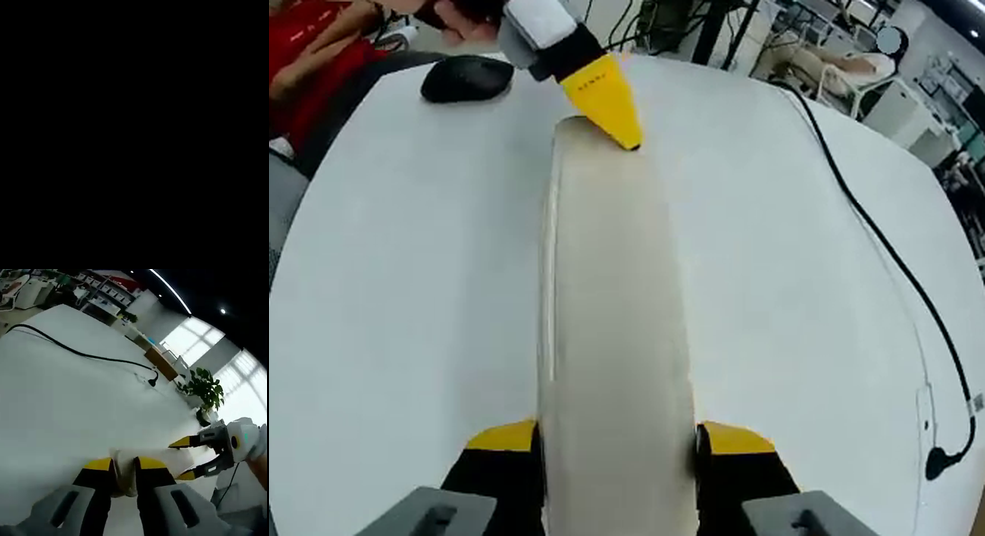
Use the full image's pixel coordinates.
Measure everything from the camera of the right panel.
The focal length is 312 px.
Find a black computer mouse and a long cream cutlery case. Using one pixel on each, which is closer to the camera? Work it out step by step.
Black computer mouse: pixel (466, 79), depth ≈ 21.7 cm
Long cream cutlery case: pixel (616, 385), depth ≈ 10.4 cm
Comparison: 10.4 < 21.7
Closer: long cream cutlery case
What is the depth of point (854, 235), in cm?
23.7
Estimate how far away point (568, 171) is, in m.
0.13
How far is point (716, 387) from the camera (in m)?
0.16
